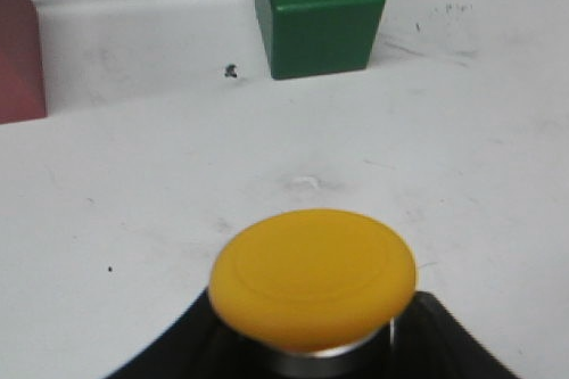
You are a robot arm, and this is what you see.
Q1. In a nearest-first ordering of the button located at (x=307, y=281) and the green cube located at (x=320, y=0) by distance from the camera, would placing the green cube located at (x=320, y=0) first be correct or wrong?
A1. Wrong

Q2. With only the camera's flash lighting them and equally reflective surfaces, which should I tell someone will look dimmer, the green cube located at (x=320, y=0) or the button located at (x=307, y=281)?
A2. The green cube

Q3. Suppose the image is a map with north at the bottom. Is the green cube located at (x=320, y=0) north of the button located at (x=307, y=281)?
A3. No

